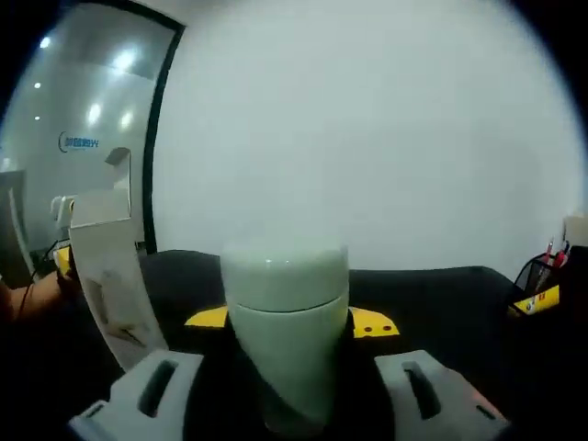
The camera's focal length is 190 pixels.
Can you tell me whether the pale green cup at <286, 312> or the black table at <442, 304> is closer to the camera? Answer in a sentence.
Between the pale green cup at <286, 312> and the black table at <442, 304>, the one more in the foreground is the pale green cup.
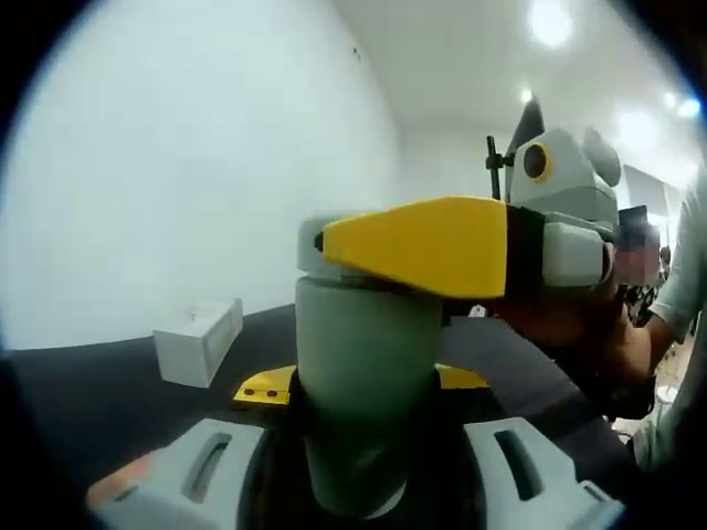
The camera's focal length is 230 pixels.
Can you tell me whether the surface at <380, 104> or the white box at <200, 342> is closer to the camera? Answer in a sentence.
Between the surface at <380, 104> and the white box at <200, 342>, the one more in the foreground is the white box at <200, 342>.
